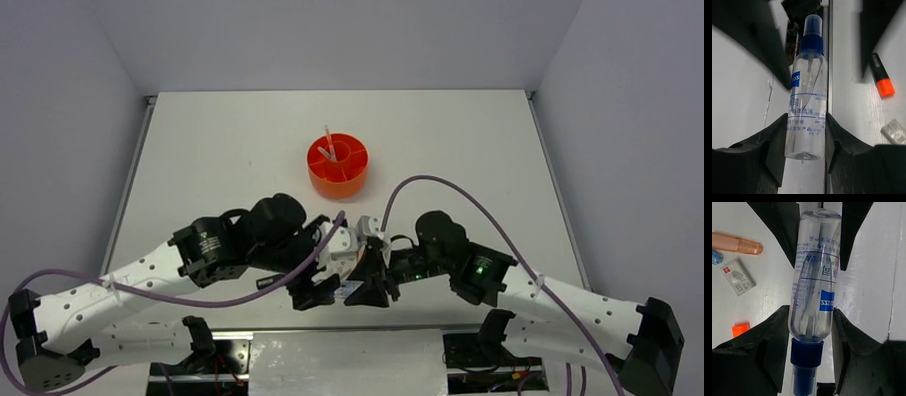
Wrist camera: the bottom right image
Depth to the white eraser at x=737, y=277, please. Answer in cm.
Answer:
31.5
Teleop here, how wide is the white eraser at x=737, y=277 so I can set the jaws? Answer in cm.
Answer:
3.4
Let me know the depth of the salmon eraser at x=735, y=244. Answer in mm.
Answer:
315
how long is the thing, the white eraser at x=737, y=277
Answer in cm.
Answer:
5.4
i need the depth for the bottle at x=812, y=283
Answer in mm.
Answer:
125
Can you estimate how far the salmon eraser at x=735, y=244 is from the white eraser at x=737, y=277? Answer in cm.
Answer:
5.6
